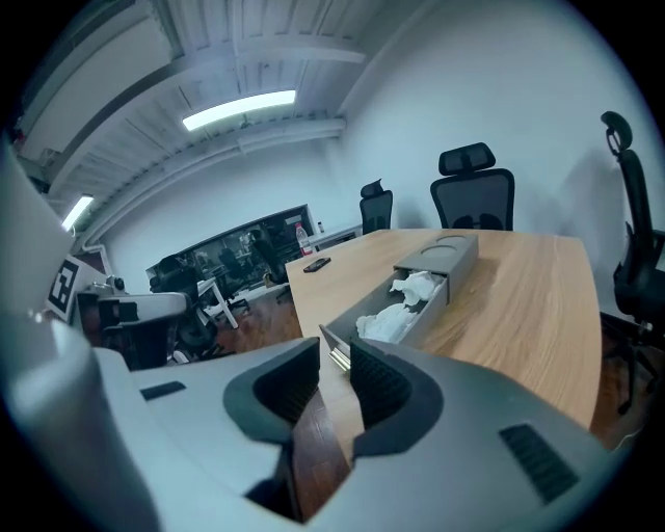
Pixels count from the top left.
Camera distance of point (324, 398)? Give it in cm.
16.1 cm
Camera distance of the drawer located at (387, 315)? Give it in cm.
24.6 cm
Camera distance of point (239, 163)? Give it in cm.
224.1 cm
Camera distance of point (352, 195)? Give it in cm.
267.8 cm
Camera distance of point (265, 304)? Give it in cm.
237.8 cm
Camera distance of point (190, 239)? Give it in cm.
226.9 cm
